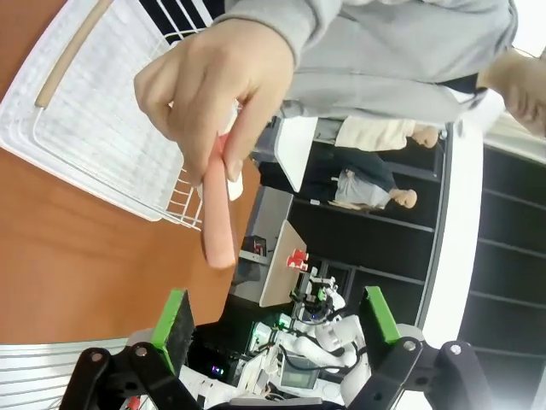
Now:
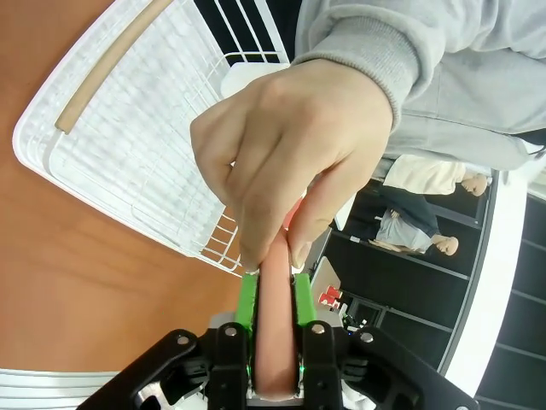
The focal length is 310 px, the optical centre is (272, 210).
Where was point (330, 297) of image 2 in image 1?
[297, 260]
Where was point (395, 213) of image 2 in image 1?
[350, 172]
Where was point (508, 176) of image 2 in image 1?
[463, 128]
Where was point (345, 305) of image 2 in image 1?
[314, 268]
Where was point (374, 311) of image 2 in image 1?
[343, 271]
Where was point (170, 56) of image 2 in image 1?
[116, 43]
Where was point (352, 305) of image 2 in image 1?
[322, 268]
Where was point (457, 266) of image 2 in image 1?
[419, 218]
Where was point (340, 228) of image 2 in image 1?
[296, 189]
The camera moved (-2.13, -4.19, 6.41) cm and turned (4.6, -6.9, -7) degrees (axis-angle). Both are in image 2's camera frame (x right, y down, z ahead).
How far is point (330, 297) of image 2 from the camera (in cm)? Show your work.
Match in image 1: (297, 260)
Lens distortion: small
Corrected for the turn = (297, 260) rotated by (-4.6, 6.9, 7) degrees = (328, 292)
Parallax in y = 292 - 297 = -5 px, too small to triangulate
Depth by eye: about 230.2 cm
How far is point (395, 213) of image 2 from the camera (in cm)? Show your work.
Match in image 1: (350, 172)
Lens distortion: too large to triangulate
Depth by eye: about 252.9 cm
